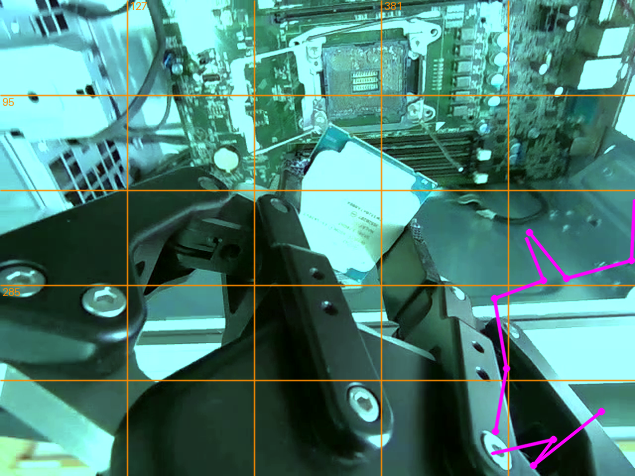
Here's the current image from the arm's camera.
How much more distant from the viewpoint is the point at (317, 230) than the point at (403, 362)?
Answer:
6.3 cm
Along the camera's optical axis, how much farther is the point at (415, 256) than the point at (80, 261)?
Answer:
7.1 cm
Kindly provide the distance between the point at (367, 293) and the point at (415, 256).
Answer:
10.4 cm
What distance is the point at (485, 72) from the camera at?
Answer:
27.6 cm
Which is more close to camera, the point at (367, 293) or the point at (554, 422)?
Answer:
the point at (554, 422)
